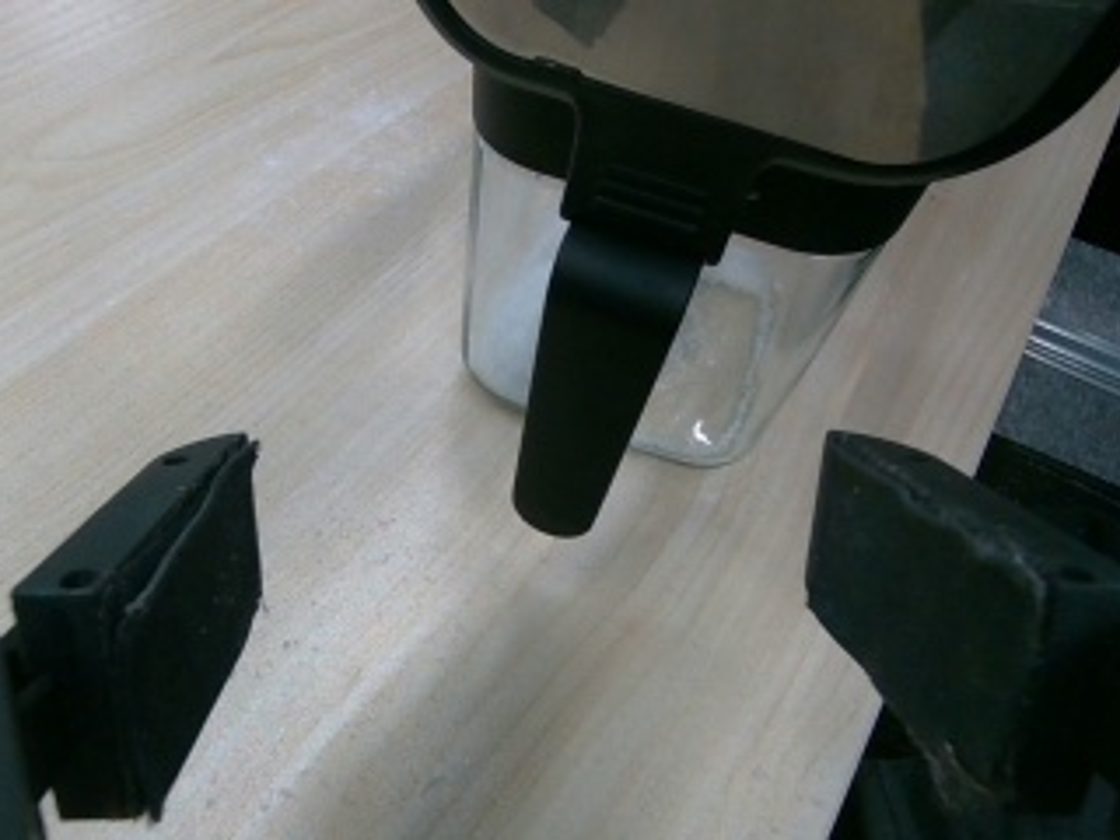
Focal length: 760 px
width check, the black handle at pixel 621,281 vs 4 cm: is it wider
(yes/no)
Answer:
no
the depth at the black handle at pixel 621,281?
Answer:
approx. 99 mm
